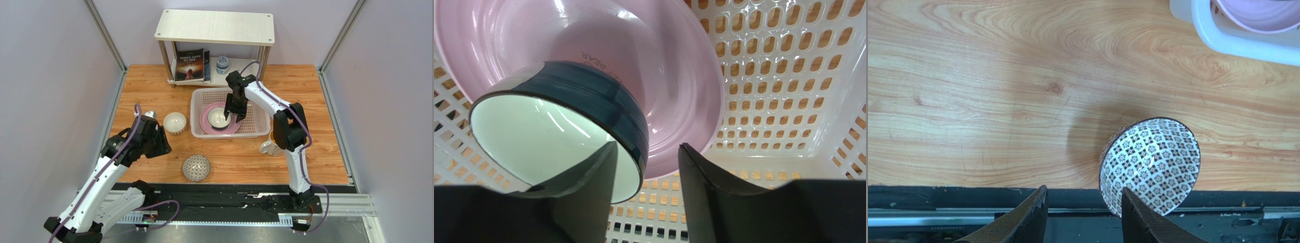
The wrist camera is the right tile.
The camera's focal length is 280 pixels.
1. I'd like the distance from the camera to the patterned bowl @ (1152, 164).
29.5 centimeters
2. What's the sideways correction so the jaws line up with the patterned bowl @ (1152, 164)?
Right 7.0 centimeters
